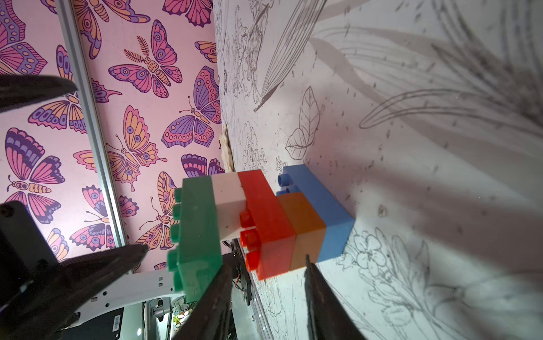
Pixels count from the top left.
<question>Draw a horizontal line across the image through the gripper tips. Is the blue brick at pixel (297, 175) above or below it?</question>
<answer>The blue brick at pixel (297, 175) appears above the gripper tips in the image.</answer>
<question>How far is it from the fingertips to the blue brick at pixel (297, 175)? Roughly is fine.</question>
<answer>Measured from the fingertips, the blue brick at pixel (297, 175) is 0.07 meters away.</answer>
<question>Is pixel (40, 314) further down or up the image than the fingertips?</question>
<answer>Pixel (40, 314) is further down in the image.</answer>
